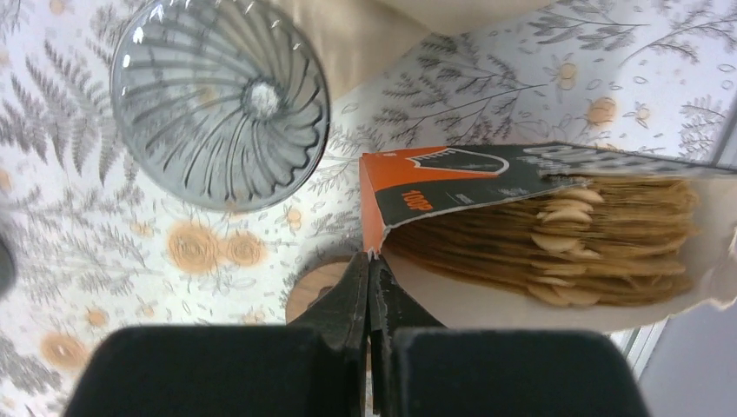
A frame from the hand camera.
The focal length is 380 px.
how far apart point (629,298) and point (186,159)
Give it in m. 0.239m
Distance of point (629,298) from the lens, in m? 0.177m
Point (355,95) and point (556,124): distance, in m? 0.143m
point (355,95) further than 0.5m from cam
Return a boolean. False
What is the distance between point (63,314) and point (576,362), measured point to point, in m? 0.421m
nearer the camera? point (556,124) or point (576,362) Point (576,362)
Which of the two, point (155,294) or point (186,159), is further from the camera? Point (155,294)
